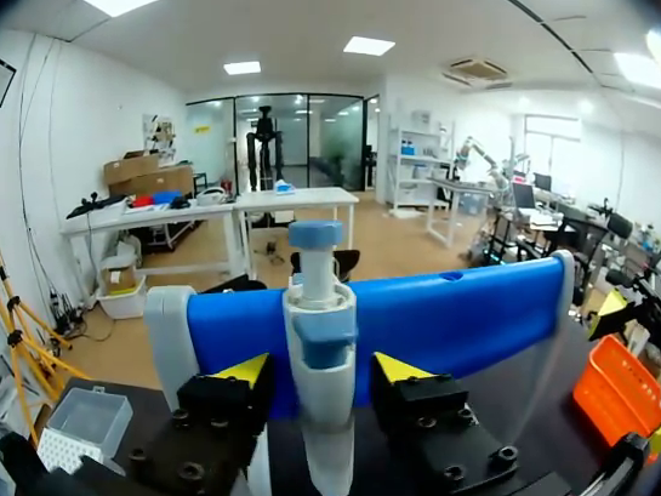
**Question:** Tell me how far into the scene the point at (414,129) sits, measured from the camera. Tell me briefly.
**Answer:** Maybe 13.2 ft.

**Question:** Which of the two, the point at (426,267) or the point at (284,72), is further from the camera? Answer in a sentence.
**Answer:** The point at (284,72) is more distant.

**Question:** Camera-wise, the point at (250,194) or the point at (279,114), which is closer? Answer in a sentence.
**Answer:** I'd say the point at (250,194).

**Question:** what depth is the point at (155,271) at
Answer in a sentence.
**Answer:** It's roughly 6.0 ft from the lens.

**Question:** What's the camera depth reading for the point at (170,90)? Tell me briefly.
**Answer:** Roughly 11.4 ft from the viewpoint.

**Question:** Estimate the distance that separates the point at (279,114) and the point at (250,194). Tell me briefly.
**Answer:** approx 13.2 ft

